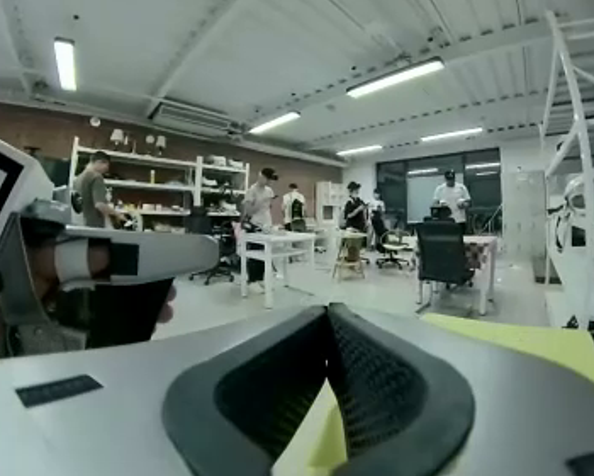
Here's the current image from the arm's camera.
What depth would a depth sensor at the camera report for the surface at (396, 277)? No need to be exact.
Depth: 4.0 m.
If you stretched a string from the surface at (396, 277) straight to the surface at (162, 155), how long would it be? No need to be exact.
Close to 4.5 m.
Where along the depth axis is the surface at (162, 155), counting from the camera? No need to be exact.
Around 4.2 m.
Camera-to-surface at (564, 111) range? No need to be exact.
It's 1.2 m away.
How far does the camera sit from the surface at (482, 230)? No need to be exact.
Somewhere near 4.6 m.
